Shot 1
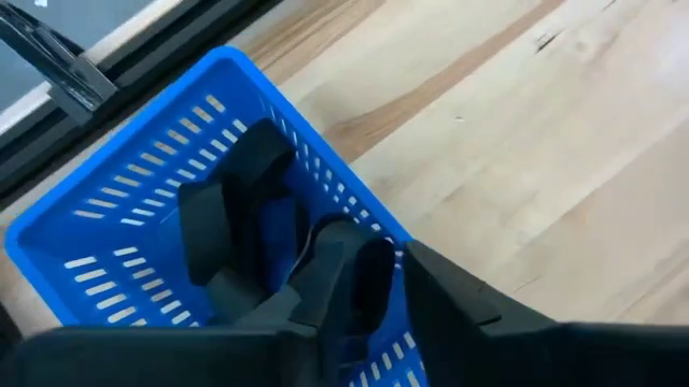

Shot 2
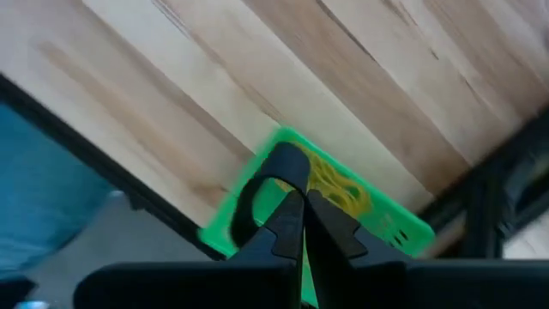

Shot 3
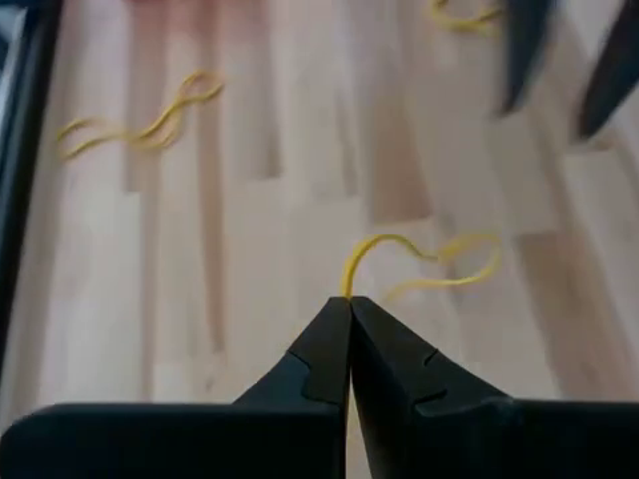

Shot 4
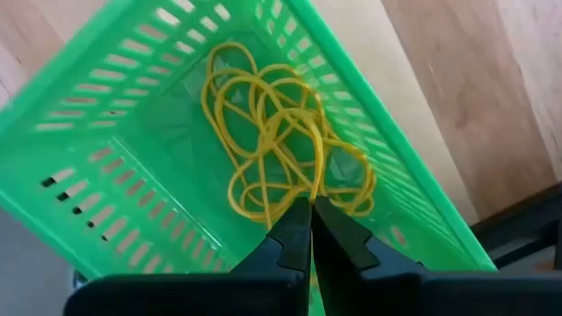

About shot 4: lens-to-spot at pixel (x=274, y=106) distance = 5.4 inches
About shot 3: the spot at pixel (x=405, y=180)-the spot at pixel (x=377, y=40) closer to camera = the spot at pixel (x=405, y=180)
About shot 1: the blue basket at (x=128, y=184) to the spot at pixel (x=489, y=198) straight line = 6.7 inches
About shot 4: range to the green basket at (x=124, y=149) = 5.7 inches
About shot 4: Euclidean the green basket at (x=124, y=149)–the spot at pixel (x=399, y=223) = 5.5 inches
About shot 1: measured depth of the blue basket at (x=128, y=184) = 5.8 inches
